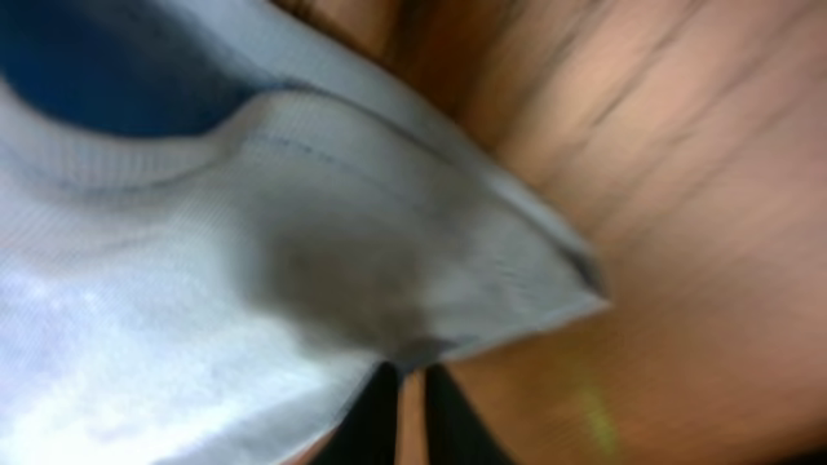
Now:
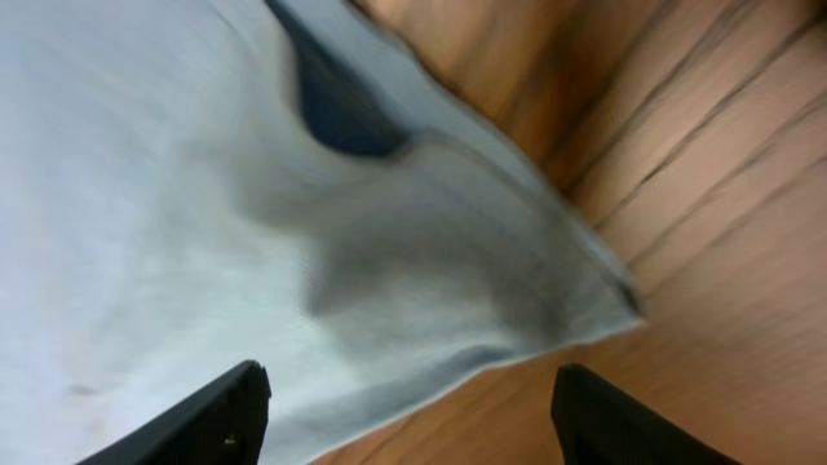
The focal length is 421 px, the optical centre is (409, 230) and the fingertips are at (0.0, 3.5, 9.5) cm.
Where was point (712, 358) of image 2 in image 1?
[701, 317]
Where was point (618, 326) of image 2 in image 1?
[572, 306]
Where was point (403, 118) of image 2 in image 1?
[249, 71]
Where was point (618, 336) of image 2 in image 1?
[573, 317]
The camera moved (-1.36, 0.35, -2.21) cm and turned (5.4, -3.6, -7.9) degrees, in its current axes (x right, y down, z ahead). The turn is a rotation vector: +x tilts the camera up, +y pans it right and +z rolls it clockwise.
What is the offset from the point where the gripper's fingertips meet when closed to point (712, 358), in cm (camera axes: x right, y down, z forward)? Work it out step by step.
Same point in image 1: (701, 317)
Lens distortion: small
With the camera's turn undone = (701, 317) rotated by (-5.4, 3.6, 7.9) degrees = (733, 409)
Shift in y = 409 − 358 = 51 px
Pixels from centre = 409 − 230 = 179 px
Depth = (focal length × move down − pixels from centre × move ahead) / shift = (421 × 0.35 − 179 × (-2.21)) / 51 = (147.35 − (-395.59)) / 51 = 542.94 / 51 = 10.6 cm
Right of the camera = (x − centre x) × depth / focal length = (712 − 409) × 10.6 / 421 = 7.6 cm
Down from the camera = (y − centre y) × depth / focal length = (358 − 230) × 10.6 / 421 = 3.2 cm
From the fingertips = (right, down, depth) − fingertips = (7.6, 3.2, 10.6) − (0.0, 3.5, 9.5) = (7.6, -0.3, 1.1) cm
Between the fingers? no
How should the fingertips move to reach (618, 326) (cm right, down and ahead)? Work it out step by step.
Same point in image 1: (572, 306)
Lens distortion: small
With the camera's turn undone = (572, 306) rotated by (-5.4, 3.6, 7.9) degrees = (592, 375)
Shift in y = 375 − 326 = 49 px
Pixels from centre = 375 − 230 = 145 px
Depth = (focal length × move down − pixels from centre × move ahead) / shift = (421 × 0.35 − 145 × (-2.21)) / 49 = (147.35 − (-320.45)) / 49 = 467.8 / 49 = 9.5 cm
Right of the camera = (x − centre x) × depth / focal length = (618 − 409) × 9.5 / 421 = 4.7 cm
Down from the camera = (y − centre y) × depth / focal length = (326 − 230) × 9.5 / 421 = 2.2 cm
From the fingertips = (right, down, depth) − fingertips = (4.7, 2.2, 9.5) − (0.0, 3.5, 9.5) = (4.7, -1.3, 0.0) cm
Between the fingers? maybe
